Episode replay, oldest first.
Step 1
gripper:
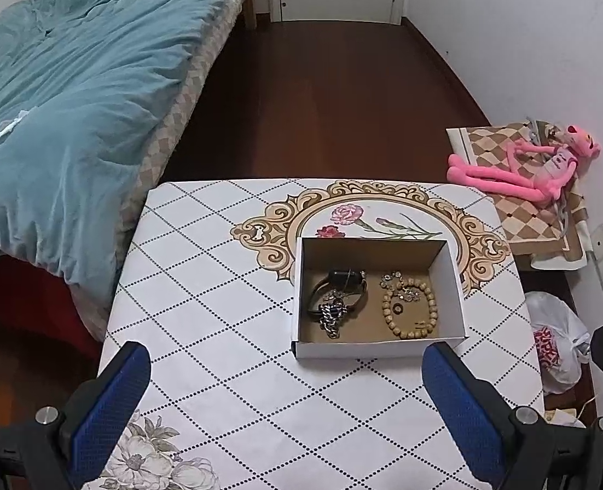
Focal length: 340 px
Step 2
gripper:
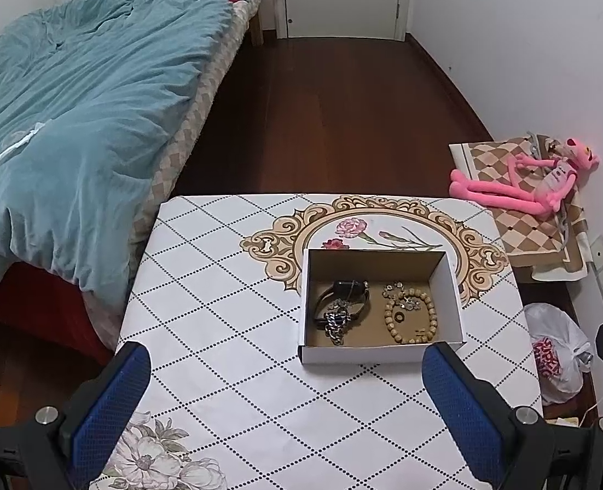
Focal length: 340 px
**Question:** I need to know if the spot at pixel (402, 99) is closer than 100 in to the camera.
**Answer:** Yes

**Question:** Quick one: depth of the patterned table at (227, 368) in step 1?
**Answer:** 14.5 in

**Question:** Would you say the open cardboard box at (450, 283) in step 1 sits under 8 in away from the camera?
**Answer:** No

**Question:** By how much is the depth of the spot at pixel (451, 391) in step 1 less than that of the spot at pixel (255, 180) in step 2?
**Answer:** 45.6 in

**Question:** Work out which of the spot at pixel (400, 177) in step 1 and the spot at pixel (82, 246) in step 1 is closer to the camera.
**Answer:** The spot at pixel (82, 246) in step 1

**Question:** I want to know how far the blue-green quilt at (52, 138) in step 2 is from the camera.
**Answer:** 15.9 in

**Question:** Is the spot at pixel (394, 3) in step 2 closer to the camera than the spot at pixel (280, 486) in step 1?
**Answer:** No

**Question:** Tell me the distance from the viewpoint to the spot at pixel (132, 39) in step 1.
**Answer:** 24.3 in

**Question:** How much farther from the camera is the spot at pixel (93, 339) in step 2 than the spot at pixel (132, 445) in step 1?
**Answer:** 8.5 in

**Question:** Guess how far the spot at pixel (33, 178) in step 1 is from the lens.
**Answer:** 13.5 in

